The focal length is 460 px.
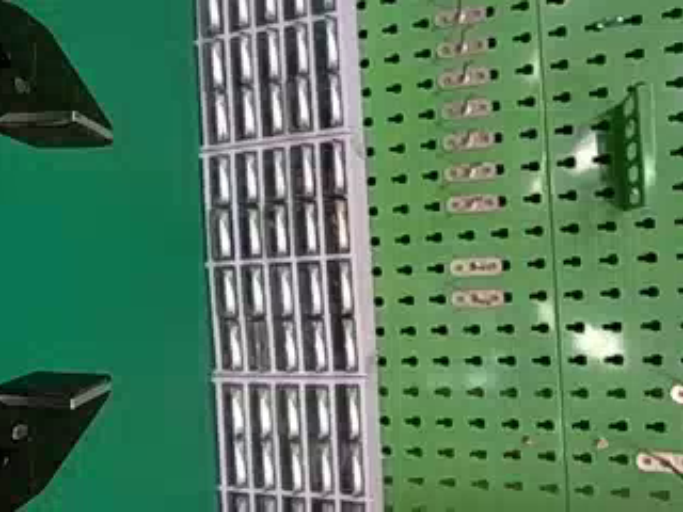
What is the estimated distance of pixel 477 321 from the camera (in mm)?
741

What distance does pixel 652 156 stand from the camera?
632mm

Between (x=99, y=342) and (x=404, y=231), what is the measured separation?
1.592 feet

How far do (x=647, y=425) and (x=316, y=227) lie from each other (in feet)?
1.850

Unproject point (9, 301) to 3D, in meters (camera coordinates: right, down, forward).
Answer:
(-0.265, 0.037, 0.348)

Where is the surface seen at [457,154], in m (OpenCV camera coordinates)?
(0.183, -0.161, 0.746)

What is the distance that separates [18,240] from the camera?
36.0cm

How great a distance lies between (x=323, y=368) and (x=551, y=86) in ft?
1.787

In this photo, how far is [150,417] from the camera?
528 millimetres

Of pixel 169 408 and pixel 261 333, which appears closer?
pixel 169 408

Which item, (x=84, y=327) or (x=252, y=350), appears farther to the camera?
(x=252, y=350)

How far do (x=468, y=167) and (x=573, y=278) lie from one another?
0.230 m

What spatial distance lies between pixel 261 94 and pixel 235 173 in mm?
118

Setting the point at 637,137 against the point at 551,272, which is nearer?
the point at 637,137

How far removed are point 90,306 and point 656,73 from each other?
81.1 centimetres

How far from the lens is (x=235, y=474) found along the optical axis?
2.174ft

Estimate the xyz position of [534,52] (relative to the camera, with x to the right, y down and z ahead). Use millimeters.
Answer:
(295, -313, 725)

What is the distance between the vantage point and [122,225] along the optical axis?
0.496 metres

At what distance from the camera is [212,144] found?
26.41 inches

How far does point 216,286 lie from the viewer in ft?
2.199

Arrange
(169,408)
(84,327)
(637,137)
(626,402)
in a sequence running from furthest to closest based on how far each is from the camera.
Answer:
(626,402) > (637,137) > (169,408) > (84,327)

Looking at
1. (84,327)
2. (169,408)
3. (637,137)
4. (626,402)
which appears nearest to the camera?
(84,327)

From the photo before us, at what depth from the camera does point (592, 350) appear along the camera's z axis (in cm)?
70.9
